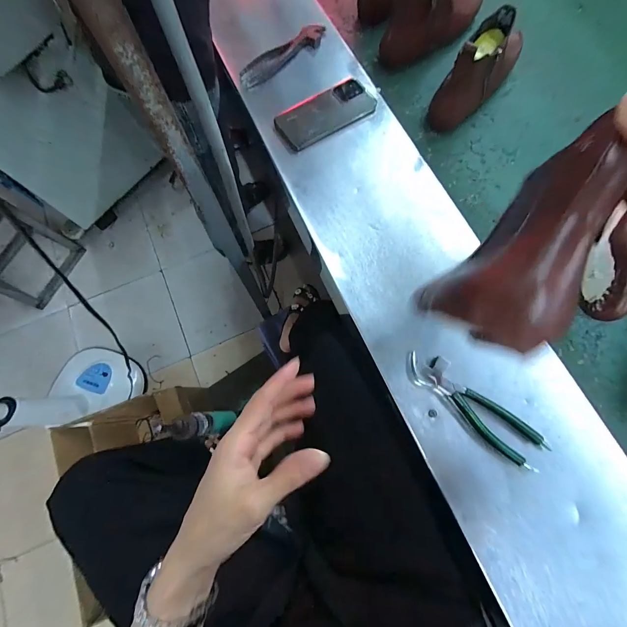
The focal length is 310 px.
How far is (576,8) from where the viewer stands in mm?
673

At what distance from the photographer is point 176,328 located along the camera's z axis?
1244 millimetres

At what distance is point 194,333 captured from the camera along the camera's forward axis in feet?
4.09

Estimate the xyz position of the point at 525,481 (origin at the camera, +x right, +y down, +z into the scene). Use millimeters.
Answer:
(261, 208, 386)

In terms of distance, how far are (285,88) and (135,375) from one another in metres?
1.09

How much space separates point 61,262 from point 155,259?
1.336 ft

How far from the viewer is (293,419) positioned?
1.017 feet

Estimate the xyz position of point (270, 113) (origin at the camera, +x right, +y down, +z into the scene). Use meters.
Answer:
(-0.077, -0.354, 0.554)

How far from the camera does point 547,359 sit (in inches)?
16.66

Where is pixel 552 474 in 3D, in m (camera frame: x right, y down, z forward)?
(0.294, 0.199, 0.385)

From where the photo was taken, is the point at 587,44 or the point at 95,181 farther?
the point at 95,181

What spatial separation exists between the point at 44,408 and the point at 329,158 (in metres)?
1.44

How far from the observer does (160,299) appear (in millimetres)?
1281

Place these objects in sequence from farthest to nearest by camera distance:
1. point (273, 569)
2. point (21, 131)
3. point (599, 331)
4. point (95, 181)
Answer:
point (95, 181), point (21, 131), point (599, 331), point (273, 569)

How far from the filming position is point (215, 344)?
1246 millimetres

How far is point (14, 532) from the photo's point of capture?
3.844 feet

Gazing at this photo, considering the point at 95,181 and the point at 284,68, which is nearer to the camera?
the point at 284,68

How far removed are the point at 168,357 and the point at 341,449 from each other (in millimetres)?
995

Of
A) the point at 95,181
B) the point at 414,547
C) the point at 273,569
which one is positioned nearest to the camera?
the point at 414,547

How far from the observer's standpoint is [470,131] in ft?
1.91

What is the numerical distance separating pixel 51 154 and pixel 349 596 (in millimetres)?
1427

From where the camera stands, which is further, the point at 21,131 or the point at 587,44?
the point at 21,131

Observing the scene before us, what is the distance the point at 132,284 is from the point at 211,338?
1.316 ft
